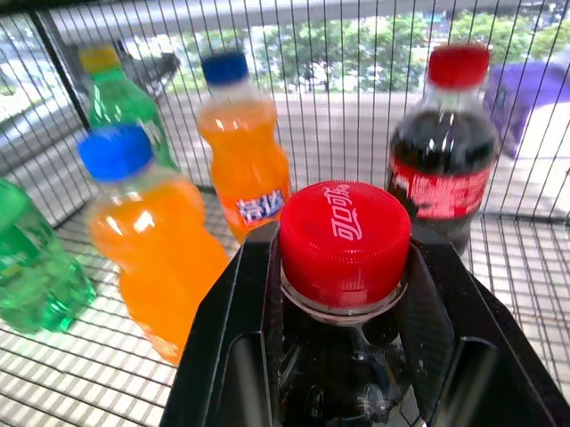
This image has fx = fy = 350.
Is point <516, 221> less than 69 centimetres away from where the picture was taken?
Yes.
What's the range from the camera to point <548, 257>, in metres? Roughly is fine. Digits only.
0.27
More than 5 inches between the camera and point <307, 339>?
No.
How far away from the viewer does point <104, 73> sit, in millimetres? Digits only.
288
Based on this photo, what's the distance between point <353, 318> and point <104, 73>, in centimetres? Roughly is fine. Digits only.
30
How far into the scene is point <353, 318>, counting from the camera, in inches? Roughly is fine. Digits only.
3
